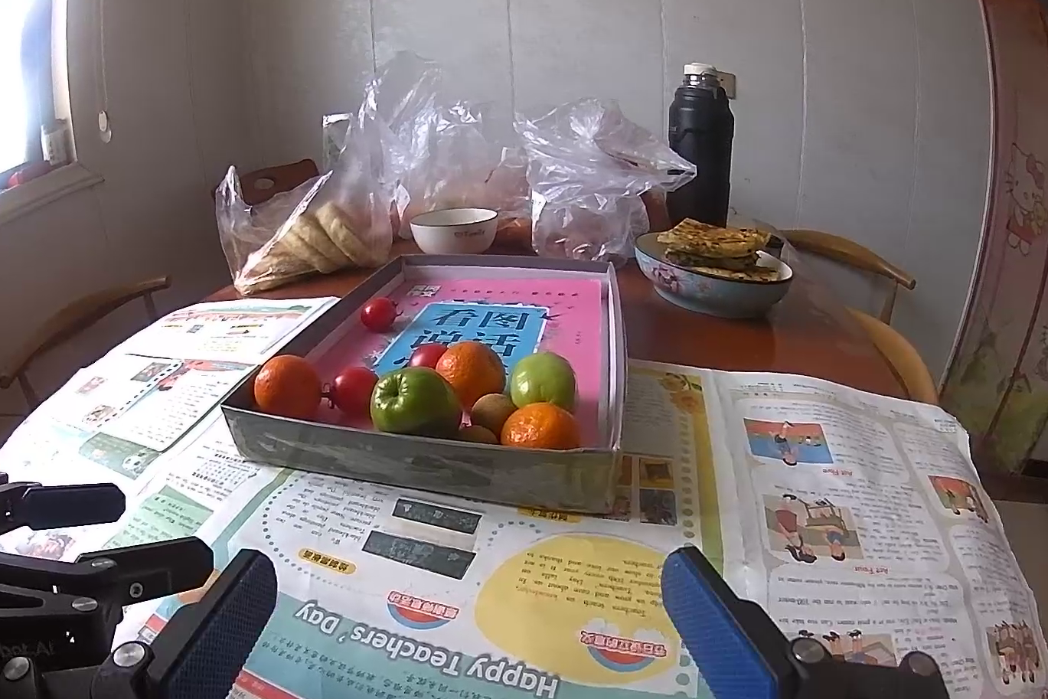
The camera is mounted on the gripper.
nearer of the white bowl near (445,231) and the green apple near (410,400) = The green apple
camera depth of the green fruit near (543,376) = 24.5 centimeters
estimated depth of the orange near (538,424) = 21.6 centimeters
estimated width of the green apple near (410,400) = 4.3 centimeters
